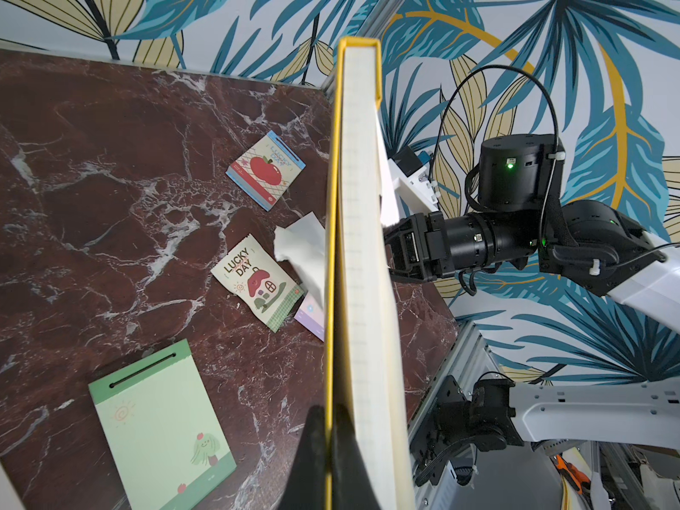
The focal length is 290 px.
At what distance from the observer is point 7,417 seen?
22.8 cm

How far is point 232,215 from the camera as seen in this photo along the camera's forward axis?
44.7cm

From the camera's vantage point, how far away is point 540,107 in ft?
1.917

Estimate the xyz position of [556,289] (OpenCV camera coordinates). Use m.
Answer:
(0.484, 0.072, 0.666)

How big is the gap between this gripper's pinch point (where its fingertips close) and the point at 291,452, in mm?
336

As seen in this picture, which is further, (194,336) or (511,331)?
(511,331)

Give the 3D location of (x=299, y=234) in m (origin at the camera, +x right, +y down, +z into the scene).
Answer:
(-0.073, -0.034, 0.507)

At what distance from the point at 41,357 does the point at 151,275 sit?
119 millimetres

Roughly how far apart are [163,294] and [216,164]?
0.736ft

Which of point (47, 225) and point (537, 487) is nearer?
point (47, 225)

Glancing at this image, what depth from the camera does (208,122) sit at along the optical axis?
0.490 metres

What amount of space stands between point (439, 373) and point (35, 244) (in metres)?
0.680

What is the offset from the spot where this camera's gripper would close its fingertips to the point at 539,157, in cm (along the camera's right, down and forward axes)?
(19.1, -13.6, 18.1)

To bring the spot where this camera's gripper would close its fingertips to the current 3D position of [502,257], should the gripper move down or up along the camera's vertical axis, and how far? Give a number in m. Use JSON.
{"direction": "up", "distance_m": 0.047}

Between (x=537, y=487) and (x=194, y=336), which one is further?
(x=537, y=487)

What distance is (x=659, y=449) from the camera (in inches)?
14.44

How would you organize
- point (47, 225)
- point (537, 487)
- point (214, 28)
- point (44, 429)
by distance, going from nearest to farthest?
point (44, 429)
point (47, 225)
point (214, 28)
point (537, 487)

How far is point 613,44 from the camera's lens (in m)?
0.503

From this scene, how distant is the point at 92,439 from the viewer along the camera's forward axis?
0.255 metres

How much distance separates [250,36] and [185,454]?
658 mm

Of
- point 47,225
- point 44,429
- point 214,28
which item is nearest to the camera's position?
point 44,429

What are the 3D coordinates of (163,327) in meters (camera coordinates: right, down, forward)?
(-0.209, 0.080, 0.327)

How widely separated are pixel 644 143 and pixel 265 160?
65.9 centimetres

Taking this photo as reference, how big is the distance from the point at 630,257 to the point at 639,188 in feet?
1.291

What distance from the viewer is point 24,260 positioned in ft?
0.889

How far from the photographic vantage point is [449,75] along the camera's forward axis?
661 millimetres

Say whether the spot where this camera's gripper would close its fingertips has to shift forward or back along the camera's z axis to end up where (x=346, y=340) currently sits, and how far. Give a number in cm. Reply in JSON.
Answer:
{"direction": "back", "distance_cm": 1.8}
